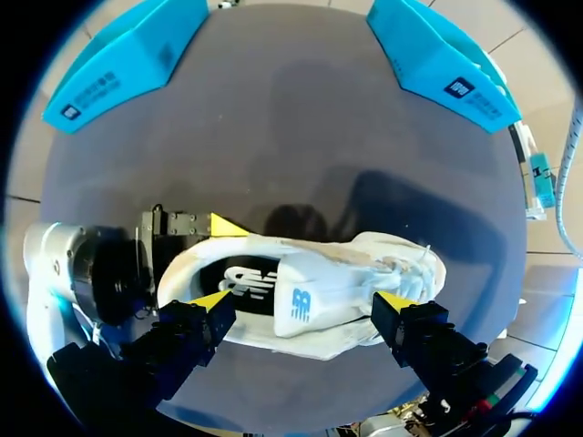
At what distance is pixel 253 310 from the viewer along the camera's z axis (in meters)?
0.166

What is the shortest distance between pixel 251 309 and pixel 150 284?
101 millimetres

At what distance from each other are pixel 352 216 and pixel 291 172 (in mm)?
90

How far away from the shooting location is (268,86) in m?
0.216

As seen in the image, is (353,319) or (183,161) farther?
(183,161)

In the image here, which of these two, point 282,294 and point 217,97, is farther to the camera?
point 217,97

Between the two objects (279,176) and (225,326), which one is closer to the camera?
(225,326)

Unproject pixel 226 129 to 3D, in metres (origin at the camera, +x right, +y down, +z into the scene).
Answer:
(-0.098, -0.119, 0.207)

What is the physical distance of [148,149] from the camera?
0.189 metres

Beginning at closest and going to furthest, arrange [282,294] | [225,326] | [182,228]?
1. [225,326]
2. [282,294]
3. [182,228]

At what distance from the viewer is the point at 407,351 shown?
6.3cm

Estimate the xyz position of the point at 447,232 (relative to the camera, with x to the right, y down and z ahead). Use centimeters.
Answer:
(23.4, 1.4, 24.9)

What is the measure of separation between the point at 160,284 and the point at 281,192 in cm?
15.8

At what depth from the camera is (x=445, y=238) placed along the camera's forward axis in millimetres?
248

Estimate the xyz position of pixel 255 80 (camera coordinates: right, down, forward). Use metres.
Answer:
(-0.070, -0.207, 0.214)

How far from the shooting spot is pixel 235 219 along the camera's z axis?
0.674 ft

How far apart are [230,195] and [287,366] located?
0.232 meters

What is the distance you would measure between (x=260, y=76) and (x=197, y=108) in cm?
10.2

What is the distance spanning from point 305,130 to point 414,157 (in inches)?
6.56

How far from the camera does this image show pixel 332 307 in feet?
0.426

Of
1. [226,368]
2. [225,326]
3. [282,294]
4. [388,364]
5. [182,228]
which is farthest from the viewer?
[388,364]

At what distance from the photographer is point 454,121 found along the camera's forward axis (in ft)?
0.884

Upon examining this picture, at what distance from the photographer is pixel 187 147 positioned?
198 mm
